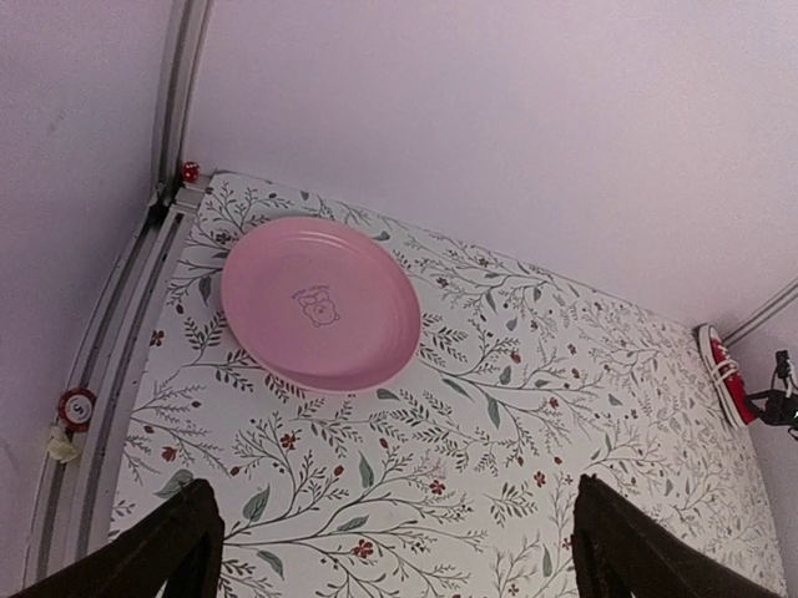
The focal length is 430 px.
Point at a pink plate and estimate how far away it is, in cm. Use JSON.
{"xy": [322, 308], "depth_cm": 40.7}
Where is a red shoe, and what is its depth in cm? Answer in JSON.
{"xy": [725, 370], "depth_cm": 70.2}
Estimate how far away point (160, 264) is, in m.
0.375
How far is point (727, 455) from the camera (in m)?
0.595
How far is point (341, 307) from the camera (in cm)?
41.7
